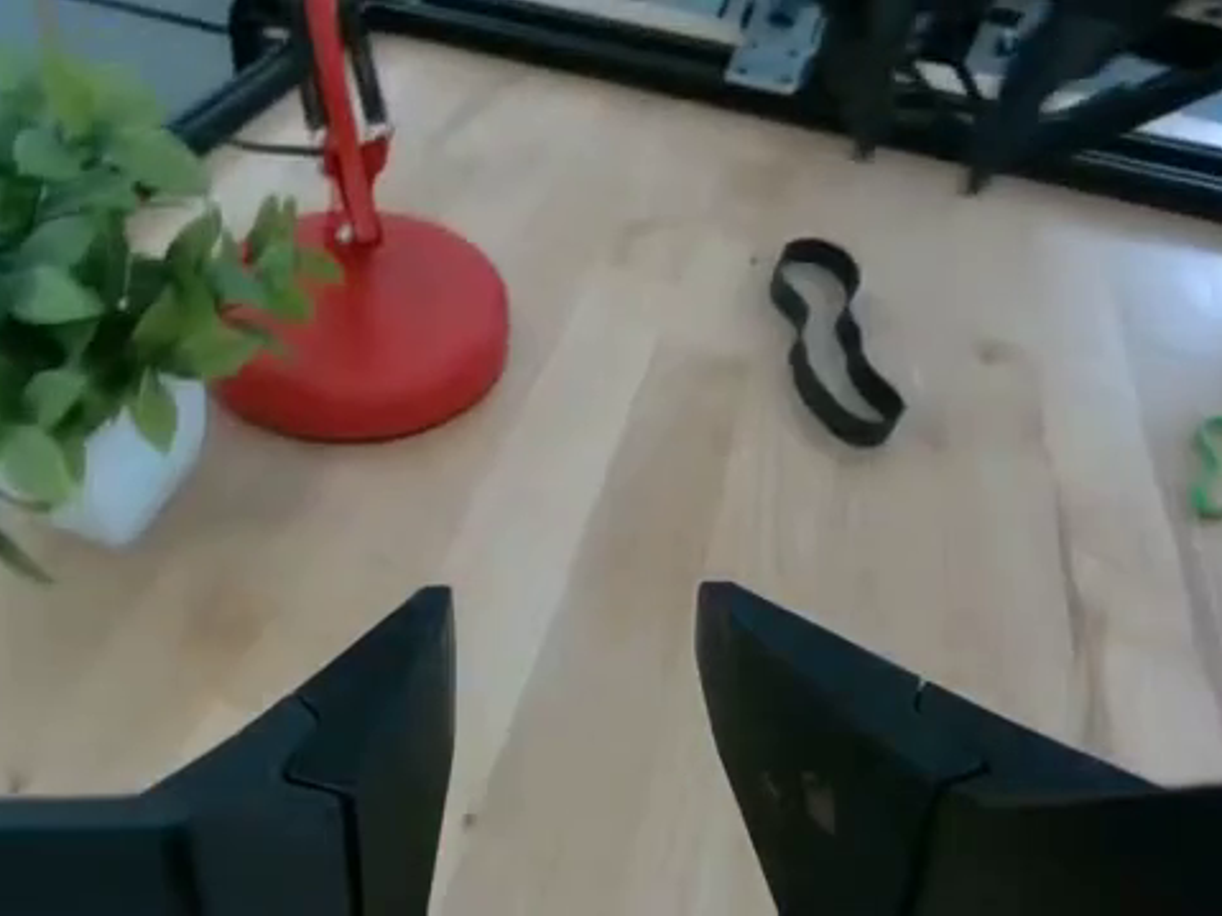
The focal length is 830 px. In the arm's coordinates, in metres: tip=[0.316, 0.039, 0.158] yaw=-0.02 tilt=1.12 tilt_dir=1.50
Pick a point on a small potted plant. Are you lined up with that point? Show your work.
Small potted plant: pixel (3, 330)
Where the gripper would land if lowered vertically: below the image
Error right in the image ≈ -0.137 m
Error up in the image ≈ 0.116 m
Image right, in the arm's axes = (cos(yaw), sin(yaw)) = (cos(-0.02), sin(-0.02)) = (1.000, -0.020)
Image up, in the arm's axes = (-sin(yaw), cos(yaw)) = (0.020, 1.000)
Move = error right × image right + error up × image up = -0.137 × (1.000, -0.020) + 0.116 × (0.020, 1.000) = (-0.135, 0.119) m
New position = tip + move = (0.316, 0.039) + (-0.135, 0.119) = (0.181, 0.158) m
Distance to move = √((-0.135)² + 0.119²) = 0.180 m
Lined up (within 0.02 m)? 0.180 ≥ 0.02, so no
